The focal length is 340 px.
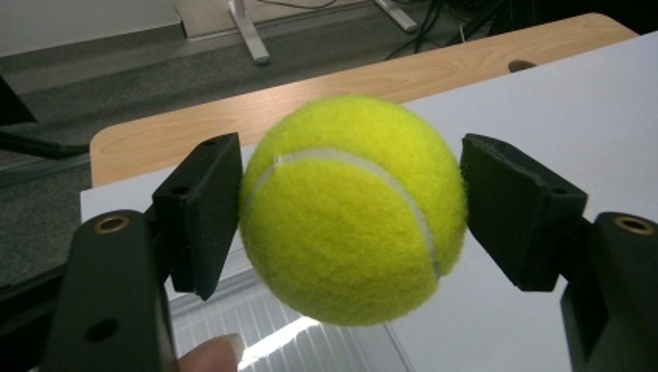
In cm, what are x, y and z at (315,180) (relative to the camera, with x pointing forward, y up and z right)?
(7.0, 0.1, -0.3)

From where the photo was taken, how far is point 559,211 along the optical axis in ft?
0.239

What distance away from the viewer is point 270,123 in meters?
0.385

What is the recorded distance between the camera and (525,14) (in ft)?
4.448

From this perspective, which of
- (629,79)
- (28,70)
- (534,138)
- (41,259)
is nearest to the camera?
(534,138)

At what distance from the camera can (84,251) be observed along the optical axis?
0.210 ft

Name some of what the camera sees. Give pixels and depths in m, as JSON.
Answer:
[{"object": "fuzzy yellow-green tennis ball", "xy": [353, 210], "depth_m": 0.070}]

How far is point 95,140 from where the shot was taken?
35.9 centimetres

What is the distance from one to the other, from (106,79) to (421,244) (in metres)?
1.696

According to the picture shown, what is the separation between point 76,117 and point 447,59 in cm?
138.3

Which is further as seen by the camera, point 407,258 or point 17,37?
point 17,37

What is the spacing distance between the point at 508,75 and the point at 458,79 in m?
0.060

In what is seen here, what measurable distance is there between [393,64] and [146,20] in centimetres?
155.9

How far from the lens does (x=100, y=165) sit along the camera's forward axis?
339mm

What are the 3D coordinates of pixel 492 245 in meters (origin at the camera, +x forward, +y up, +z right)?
(0.090, -0.016, 0.044)

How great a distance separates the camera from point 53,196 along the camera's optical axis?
1067 millimetres

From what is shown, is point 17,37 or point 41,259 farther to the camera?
point 17,37

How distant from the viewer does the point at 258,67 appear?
151.2cm
